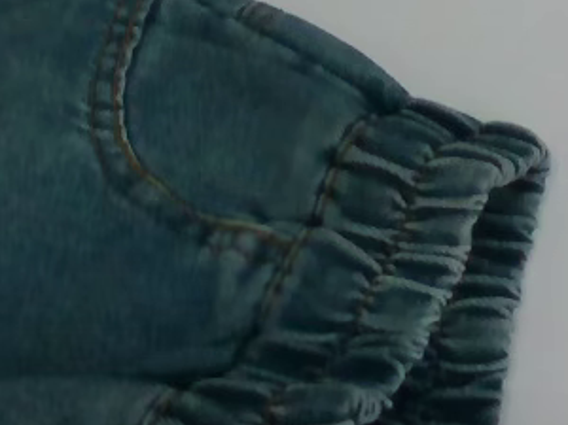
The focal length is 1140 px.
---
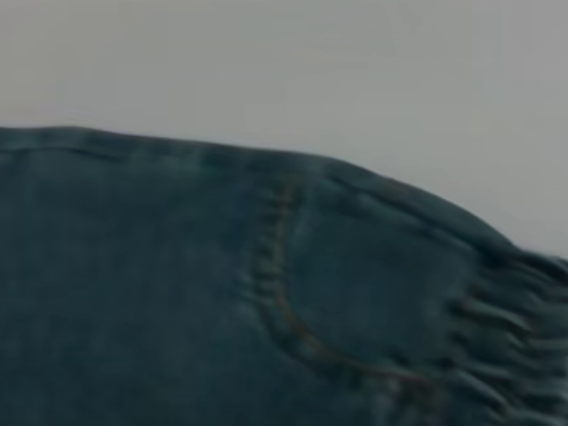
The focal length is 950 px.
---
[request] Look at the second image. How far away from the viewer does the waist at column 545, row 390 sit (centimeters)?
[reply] 28.2 cm
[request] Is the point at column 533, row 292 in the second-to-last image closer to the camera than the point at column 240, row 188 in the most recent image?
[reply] yes
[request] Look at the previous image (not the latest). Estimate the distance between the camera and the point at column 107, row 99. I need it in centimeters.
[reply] 33.5 cm
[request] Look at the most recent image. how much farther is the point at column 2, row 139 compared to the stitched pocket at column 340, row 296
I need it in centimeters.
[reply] 9.1 cm
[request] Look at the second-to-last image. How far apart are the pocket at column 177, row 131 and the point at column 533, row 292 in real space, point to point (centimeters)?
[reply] 10.8 cm
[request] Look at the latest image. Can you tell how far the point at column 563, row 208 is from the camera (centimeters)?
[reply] 34.0 cm
